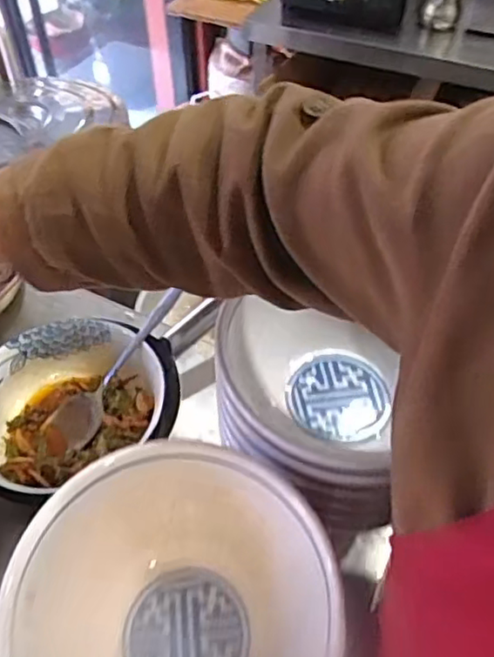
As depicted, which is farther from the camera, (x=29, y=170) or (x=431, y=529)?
(x=29, y=170)

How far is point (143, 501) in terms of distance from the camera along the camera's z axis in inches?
17.77

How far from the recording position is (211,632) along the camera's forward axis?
0.43m

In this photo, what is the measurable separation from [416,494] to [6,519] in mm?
393

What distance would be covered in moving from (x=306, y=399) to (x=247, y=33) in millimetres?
1430

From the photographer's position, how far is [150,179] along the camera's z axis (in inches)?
14.95

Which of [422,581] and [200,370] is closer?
[422,581]

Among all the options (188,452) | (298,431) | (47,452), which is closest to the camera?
(188,452)

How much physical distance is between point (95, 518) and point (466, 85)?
1.46 metres

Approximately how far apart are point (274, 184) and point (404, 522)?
184 mm

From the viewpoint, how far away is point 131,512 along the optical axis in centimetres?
45.0

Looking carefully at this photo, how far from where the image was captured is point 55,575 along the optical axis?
424 mm

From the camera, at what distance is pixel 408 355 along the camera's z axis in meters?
0.30

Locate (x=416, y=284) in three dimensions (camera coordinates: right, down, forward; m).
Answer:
(0.077, -0.020, 0.288)

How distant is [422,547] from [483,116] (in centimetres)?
19.2

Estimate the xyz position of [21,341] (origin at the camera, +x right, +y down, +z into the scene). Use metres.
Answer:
(-0.242, 0.014, 0.662)

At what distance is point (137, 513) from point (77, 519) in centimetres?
4.1

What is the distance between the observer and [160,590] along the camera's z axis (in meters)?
0.44

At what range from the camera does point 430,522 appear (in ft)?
0.94

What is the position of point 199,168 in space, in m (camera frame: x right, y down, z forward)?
(-0.029, -0.098, 0.374)

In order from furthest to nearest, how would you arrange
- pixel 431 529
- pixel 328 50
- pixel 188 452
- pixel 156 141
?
pixel 328 50 → pixel 188 452 → pixel 156 141 → pixel 431 529

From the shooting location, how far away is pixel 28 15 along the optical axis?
7.836 feet
